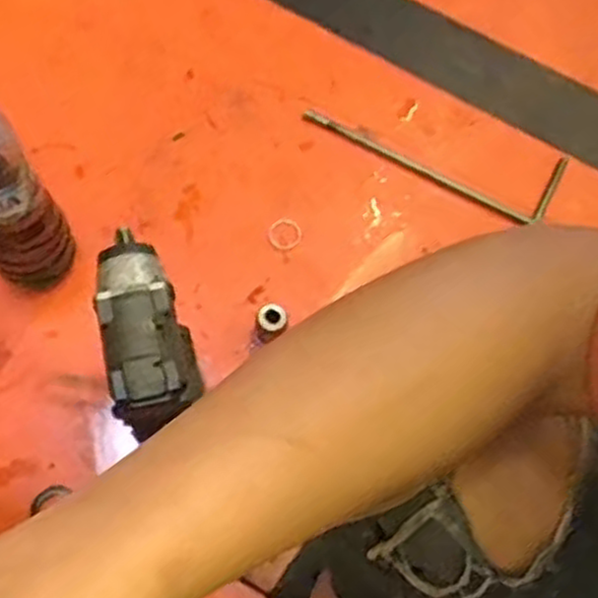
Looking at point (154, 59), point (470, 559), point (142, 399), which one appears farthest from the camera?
point (154, 59)

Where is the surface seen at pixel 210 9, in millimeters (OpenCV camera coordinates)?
(-114, -371, 999)

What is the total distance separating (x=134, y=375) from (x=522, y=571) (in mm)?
316

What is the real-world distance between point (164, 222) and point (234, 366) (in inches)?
7.69

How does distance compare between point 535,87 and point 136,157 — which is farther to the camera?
point 535,87

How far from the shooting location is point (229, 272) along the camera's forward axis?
2.876 ft

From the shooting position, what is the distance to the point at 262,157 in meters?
0.944

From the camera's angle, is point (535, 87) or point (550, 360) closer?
point (550, 360)

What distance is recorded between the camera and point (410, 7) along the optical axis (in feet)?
3.601

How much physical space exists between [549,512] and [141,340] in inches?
12.94

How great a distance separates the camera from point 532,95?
1.085 metres

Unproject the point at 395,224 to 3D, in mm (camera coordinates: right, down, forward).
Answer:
(116, -89, 938)

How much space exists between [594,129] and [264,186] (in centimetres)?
48.3

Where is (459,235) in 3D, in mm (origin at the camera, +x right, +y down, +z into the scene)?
(192, -76, 936)

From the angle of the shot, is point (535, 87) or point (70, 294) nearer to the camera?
point (70, 294)

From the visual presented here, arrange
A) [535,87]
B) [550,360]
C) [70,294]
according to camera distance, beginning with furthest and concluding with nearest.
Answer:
[535,87]
[70,294]
[550,360]

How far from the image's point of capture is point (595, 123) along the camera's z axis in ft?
3.526

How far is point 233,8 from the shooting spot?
1.002m

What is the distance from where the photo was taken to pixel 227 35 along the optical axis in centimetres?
98.8

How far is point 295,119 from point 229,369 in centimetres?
32.8

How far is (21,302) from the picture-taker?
86.0 centimetres

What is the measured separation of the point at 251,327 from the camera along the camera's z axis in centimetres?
86.2

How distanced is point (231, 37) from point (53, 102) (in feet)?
0.789
